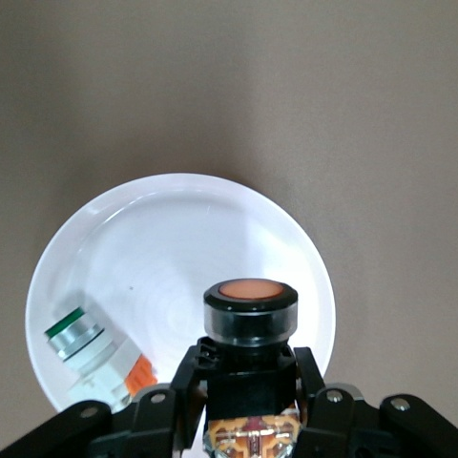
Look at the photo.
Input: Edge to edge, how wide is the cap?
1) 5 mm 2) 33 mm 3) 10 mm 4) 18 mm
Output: 2
